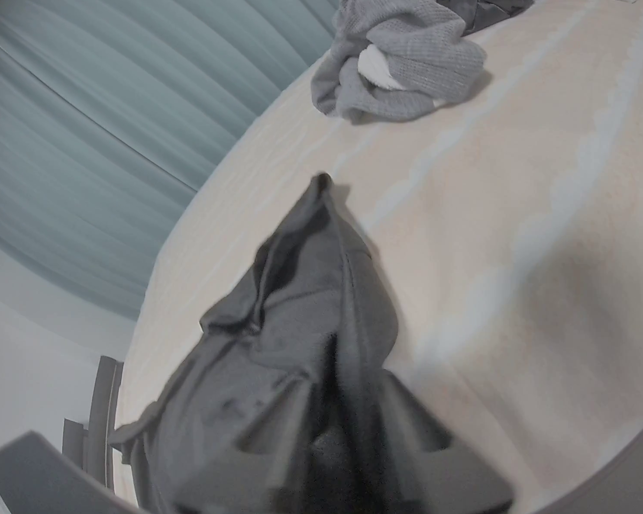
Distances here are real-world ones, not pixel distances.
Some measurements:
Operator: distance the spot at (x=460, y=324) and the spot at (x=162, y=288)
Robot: 0.67 metres
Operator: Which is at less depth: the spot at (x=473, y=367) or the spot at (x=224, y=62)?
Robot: The spot at (x=473, y=367)
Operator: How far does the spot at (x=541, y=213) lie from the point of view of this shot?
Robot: 0.07 metres
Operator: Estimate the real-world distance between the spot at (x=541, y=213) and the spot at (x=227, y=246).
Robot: 0.30 metres
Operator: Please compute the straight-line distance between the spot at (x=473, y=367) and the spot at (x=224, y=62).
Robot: 1.43 metres
